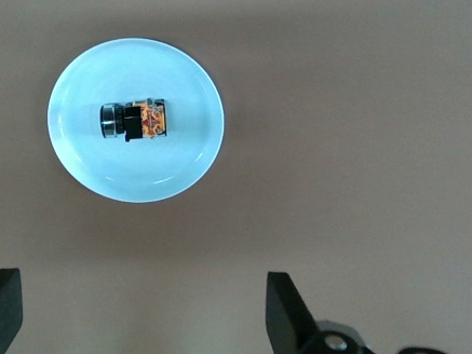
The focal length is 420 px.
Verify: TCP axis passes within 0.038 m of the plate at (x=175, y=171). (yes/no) Yes.
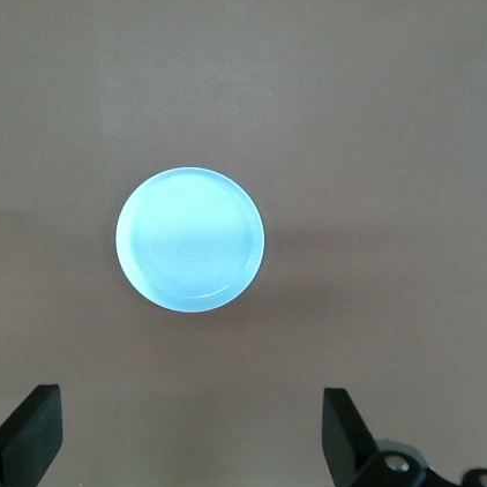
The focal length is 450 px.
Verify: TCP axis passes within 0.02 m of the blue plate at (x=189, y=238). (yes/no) No.
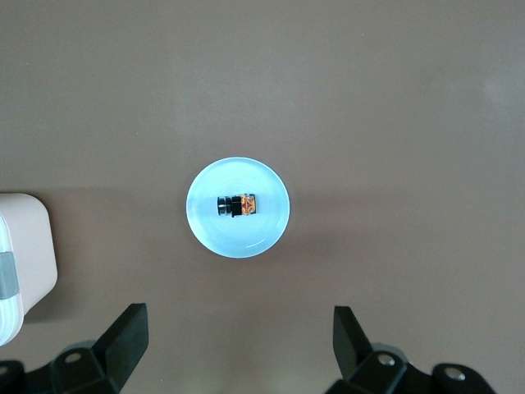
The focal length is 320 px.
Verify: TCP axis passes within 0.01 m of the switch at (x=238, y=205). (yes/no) No.
